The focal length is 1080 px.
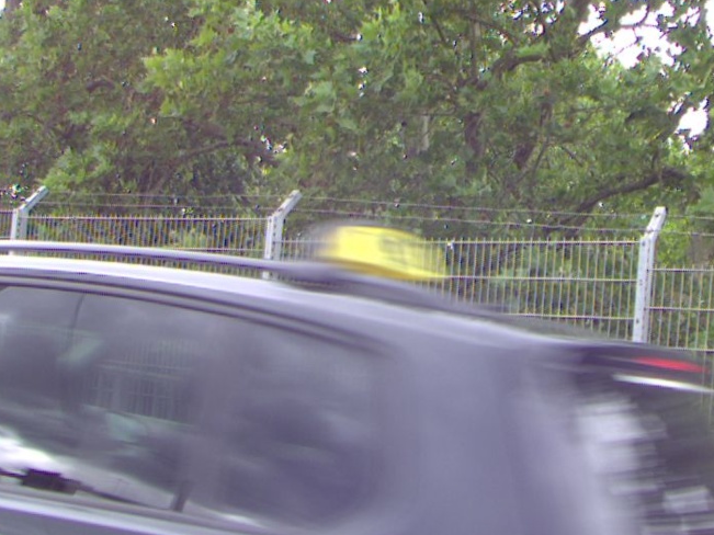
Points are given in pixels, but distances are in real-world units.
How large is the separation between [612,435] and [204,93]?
7402mm

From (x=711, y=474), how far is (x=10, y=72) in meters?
11.1

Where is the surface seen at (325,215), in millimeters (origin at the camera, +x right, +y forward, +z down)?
(-247, 9011, -402)

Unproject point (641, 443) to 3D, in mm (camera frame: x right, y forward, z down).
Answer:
(466, 1738, 276)

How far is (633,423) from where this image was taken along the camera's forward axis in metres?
1.79

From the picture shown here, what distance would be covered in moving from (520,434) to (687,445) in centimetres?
27

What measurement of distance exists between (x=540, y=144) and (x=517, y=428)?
680 centimetres

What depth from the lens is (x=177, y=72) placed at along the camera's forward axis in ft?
27.7

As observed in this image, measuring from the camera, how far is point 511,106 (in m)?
7.55

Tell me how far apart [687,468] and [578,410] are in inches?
7.7

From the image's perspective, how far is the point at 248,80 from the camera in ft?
30.1

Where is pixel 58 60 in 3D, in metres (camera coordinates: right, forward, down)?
(-3.26, 12.17, -2.16)

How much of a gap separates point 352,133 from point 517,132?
1.23 metres

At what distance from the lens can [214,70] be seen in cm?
890

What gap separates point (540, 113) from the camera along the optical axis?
774cm

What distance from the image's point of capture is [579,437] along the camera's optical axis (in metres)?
1.75

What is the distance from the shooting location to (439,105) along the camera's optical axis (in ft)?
25.5

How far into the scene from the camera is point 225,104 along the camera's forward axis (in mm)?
9308
